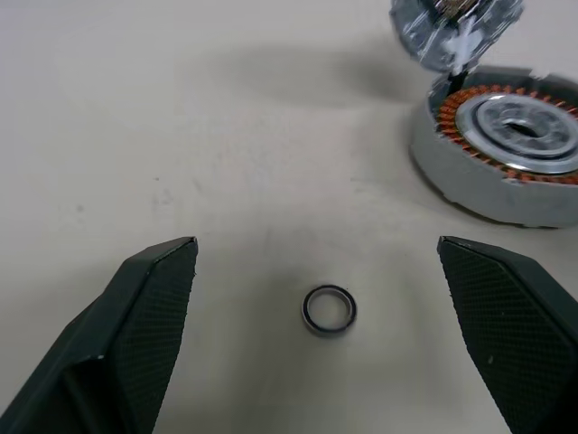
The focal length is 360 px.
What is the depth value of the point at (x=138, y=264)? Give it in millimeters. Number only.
74

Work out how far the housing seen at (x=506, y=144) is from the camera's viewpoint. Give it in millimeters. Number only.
150

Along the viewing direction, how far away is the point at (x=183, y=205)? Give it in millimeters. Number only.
154

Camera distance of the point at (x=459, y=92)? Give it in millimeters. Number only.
181

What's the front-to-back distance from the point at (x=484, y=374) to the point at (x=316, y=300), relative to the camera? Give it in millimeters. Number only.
47

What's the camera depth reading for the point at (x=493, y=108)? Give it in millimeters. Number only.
167

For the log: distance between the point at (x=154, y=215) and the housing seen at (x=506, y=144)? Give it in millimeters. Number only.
152

